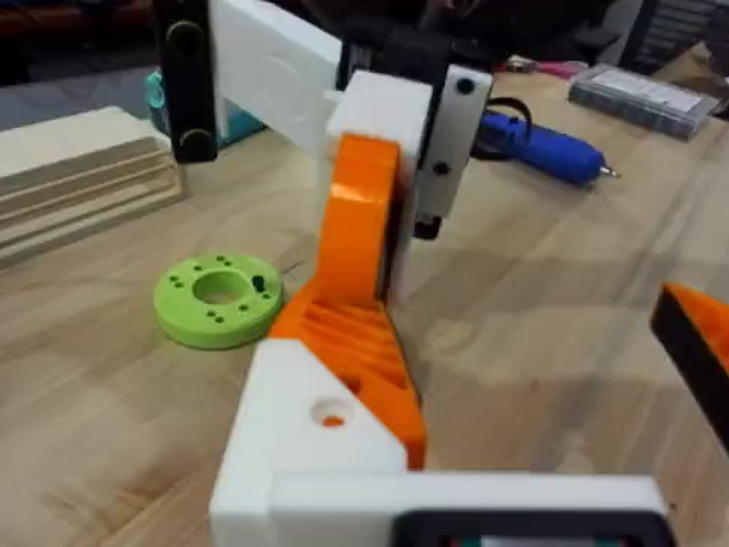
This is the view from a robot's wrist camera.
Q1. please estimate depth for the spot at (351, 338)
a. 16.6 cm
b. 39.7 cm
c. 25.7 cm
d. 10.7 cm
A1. a

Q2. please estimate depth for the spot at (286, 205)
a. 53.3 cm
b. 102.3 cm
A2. a

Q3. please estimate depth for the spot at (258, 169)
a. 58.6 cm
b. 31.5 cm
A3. a

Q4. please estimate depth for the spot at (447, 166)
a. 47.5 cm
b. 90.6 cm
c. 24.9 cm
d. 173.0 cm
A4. c

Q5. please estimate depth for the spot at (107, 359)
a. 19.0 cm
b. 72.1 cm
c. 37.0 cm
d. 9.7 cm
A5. c

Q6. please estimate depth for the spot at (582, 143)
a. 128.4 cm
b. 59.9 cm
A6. b

